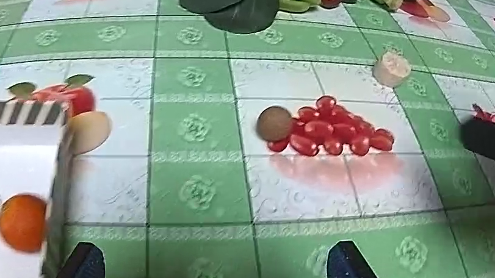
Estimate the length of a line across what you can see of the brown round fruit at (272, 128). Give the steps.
True size: about 2.4 cm
Endpoints: (268, 142), (280, 106)
Size in pixels = sqrt((280 - 268)^2 + (142 - 106)^2) = 38 px
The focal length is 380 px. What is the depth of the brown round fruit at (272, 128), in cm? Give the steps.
Distance = focal length * true size / size in pixels = 380 * 2.4 / 38 = 24.0 cm
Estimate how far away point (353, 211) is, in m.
0.22
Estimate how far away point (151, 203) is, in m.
0.21
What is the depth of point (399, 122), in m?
0.27
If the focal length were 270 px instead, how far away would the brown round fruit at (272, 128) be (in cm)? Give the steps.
Distance = focal length * true size / size in pixels = 270 * 2.4 / 38 = 17.1 cm
